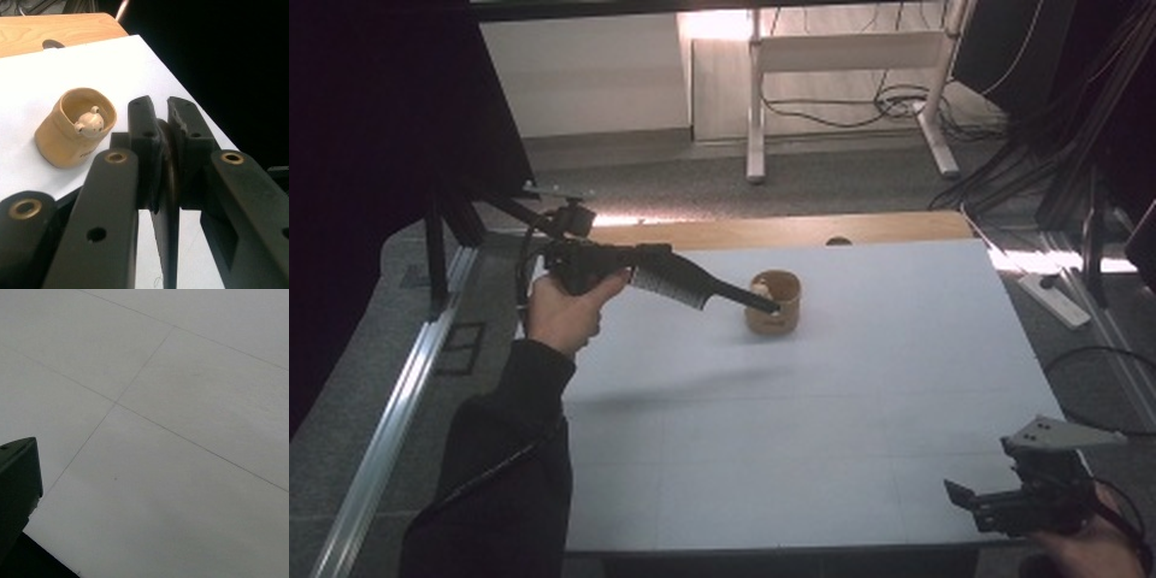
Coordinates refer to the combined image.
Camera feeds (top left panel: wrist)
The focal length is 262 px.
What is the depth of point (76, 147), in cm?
30.6
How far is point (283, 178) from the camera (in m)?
0.494
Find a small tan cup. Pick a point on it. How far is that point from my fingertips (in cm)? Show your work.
Where the fingertips would meet: pixel (153, 133), depth ≈ 10.8 cm
Small tan cup: pixel (68, 135), depth ≈ 29.3 cm
Ahead = object depth − fingertip depth = 29.3 − 10.8 = 18.5 cm
Right of the fingertips ≈ -8.8 cm
Down from the fingertips ≈ -0.6 cm
Total distance = √(ahead² + right² + down²) = √(18.5² + (-8.8)² + (-0.6)²) = 20.5 cm
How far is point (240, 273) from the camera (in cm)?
6.3
